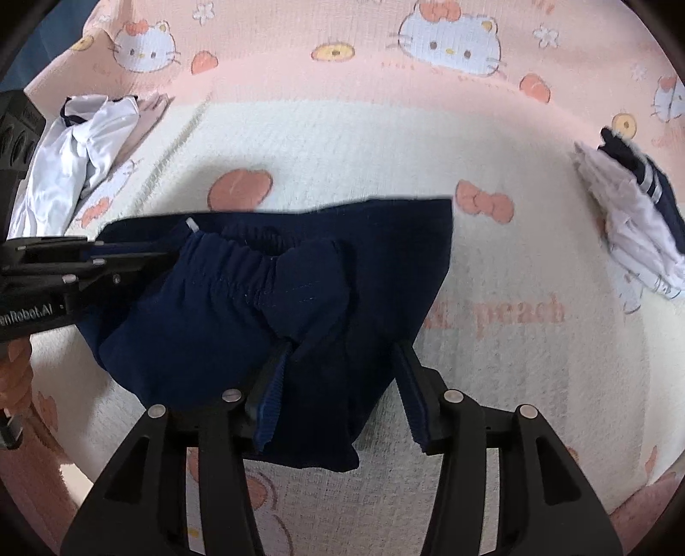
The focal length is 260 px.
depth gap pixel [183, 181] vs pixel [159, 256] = 6.4 cm
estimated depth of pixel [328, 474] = 10.2 cm
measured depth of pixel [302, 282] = 11.9 cm
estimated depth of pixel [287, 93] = 24.0 cm
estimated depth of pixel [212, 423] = 6.1 cm
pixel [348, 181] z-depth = 17.5 cm
